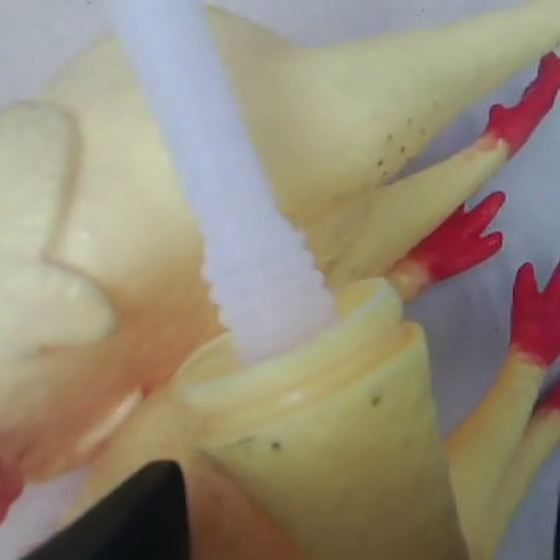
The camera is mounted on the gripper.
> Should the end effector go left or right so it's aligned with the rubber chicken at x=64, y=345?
left
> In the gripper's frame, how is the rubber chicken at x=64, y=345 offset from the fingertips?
left by 0.054 m; up by 0.024 m; forward by 0.015 m
